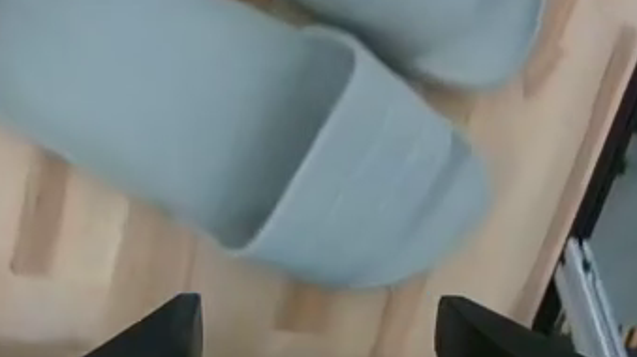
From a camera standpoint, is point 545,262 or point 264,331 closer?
point 264,331

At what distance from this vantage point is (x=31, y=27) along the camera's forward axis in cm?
20.2

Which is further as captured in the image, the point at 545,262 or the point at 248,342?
the point at 545,262

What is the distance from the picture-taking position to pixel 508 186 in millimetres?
365

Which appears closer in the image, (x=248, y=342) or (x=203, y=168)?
(x=203, y=168)

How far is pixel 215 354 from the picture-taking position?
0.30 meters

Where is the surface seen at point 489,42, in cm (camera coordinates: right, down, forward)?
(7.8, -6.2, 29.3)

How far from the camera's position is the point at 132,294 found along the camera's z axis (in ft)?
0.91

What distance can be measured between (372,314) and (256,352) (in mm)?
71

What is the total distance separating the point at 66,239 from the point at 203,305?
0.07m

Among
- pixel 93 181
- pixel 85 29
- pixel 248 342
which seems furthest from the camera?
pixel 248 342

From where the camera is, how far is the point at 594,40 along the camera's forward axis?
364 mm

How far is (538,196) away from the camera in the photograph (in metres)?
0.38

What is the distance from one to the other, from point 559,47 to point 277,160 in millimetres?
197

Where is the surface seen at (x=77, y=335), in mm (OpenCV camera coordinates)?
(-111, 73, 269)

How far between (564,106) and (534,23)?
0.08m

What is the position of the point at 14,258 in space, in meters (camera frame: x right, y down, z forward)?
(-0.130, 0.034, 0.248)

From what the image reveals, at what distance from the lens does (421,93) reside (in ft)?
1.04

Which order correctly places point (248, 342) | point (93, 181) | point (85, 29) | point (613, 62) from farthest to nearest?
point (613, 62), point (248, 342), point (93, 181), point (85, 29)

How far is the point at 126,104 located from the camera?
0.22 metres

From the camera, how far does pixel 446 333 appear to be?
10.4 centimetres

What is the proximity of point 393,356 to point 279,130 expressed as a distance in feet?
0.59

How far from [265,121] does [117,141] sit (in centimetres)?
5.8
